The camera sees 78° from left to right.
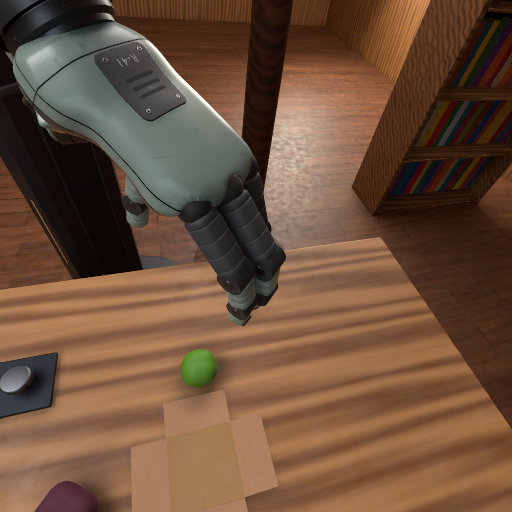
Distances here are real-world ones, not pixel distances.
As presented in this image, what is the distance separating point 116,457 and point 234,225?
0.448 meters

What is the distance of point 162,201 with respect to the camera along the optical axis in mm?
168

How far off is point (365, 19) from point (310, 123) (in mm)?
2493

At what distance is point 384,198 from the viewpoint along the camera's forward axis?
6.975 feet

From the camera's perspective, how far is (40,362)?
52.1 centimetres

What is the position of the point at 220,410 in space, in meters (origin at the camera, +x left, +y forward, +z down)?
(0.058, 0.508, 0.251)

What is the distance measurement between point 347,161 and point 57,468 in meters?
2.721

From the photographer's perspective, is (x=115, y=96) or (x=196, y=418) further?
(x=196, y=418)

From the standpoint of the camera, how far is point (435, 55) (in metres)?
1.574

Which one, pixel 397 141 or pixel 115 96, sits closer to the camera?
pixel 115 96

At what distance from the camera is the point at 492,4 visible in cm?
138.5

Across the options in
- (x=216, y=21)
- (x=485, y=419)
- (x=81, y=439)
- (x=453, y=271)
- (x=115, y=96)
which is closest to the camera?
(x=115, y=96)

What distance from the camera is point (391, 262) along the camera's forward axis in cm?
76.1

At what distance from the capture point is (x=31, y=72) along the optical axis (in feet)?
0.495

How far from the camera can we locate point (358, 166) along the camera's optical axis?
8.707ft

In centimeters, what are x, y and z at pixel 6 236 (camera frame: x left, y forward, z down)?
(143.4, 179.8, -11.2)

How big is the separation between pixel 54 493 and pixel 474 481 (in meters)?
0.600

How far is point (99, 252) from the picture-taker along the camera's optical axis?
109.2cm

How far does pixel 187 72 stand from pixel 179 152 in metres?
3.950

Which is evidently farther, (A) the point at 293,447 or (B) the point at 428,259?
(B) the point at 428,259

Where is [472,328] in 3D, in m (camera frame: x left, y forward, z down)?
(-1.202, 1.737, 0.403)

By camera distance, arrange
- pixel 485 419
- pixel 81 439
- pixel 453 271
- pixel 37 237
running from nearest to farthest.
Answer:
pixel 81 439 → pixel 485 419 → pixel 37 237 → pixel 453 271

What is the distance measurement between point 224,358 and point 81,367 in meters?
0.242
